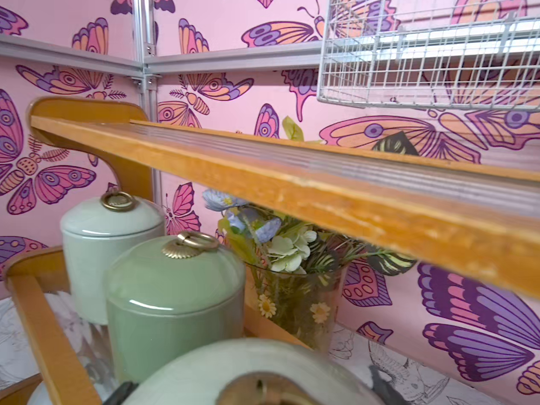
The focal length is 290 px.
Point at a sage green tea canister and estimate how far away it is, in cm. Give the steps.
Pixel: (175, 283)
Endpoints: (107, 314), (243, 295)
Span in pixels = √((243 - 107)² + (314 - 295)²) = 137 px
Physical span ≈ 6.8 cm
Distance from the camera = focal length × physical span / span in pixels = 290 × 6.8 / 137 = 14.4 cm
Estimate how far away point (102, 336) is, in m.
0.218
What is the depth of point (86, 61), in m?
0.568
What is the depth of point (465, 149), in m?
0.375
